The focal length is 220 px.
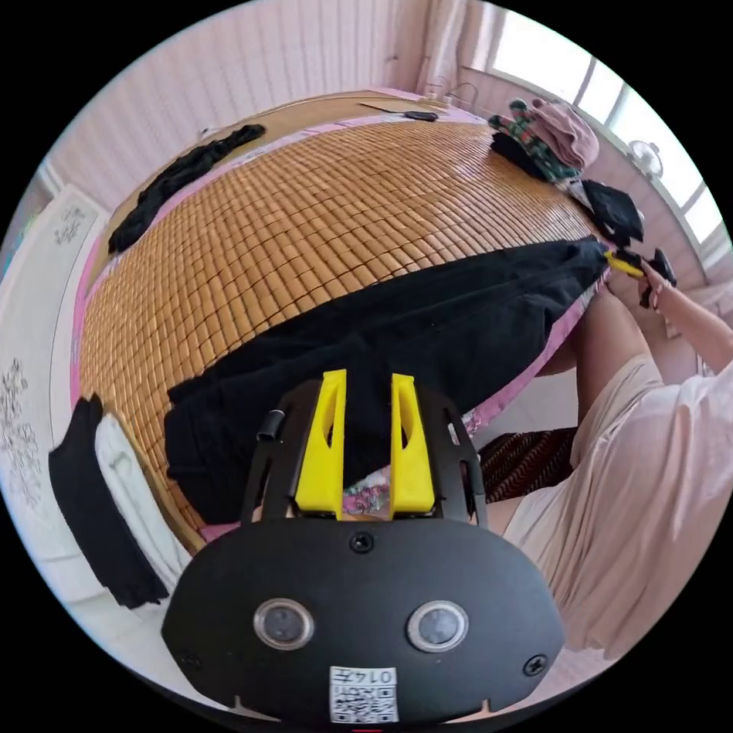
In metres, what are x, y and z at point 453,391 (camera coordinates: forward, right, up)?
(0.269, 0.114, -0.033)

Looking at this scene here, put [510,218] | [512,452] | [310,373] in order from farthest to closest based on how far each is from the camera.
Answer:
[512,452] → [510,218] → [310,373]

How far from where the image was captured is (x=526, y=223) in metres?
0.349

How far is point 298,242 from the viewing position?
332 millimetres

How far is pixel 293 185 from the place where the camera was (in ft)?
1.255

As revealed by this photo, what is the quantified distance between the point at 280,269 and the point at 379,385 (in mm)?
242

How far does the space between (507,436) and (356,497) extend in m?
0.636

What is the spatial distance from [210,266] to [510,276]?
540mm

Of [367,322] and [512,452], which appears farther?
[512,452]

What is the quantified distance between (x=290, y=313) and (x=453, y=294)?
23.7cm

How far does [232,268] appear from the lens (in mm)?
323

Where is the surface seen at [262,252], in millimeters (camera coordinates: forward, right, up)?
(327, -181, 199)

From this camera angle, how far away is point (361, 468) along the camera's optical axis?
24.9 centimetres

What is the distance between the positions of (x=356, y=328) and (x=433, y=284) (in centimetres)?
13.4

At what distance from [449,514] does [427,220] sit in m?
0.442

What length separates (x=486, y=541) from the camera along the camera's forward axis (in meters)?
0.042

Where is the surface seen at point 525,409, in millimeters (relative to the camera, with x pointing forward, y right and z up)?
(762, 673, -179)

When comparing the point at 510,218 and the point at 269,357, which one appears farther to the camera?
the point at 510,218

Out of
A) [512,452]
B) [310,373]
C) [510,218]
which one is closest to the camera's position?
[310,373]

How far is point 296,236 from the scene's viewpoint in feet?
1.106

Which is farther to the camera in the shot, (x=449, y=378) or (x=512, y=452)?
(x=512, y=452)

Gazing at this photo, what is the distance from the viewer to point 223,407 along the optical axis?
25.6 cm

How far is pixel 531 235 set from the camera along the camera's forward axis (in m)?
0.339
